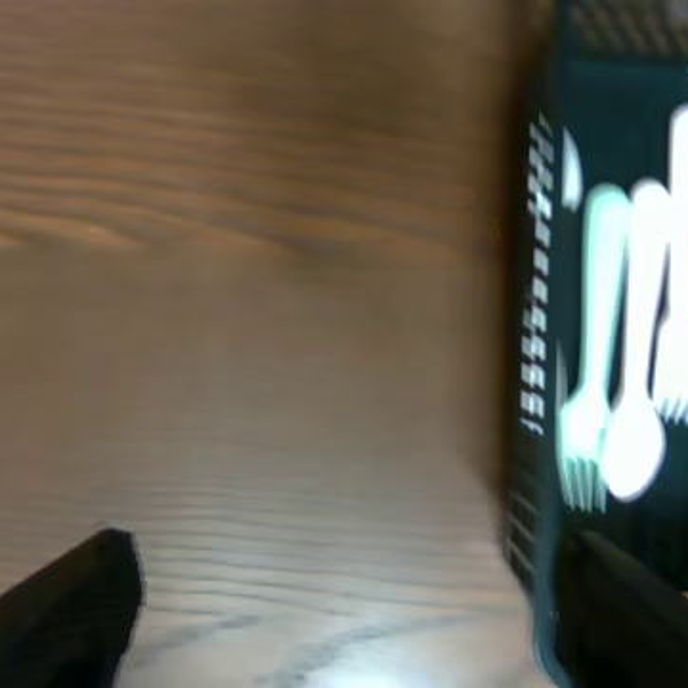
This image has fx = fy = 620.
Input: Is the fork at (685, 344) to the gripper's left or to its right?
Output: My answer: right.
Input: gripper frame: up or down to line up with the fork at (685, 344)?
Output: It's down.
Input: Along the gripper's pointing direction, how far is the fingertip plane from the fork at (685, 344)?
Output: Estimated 0.201 m.
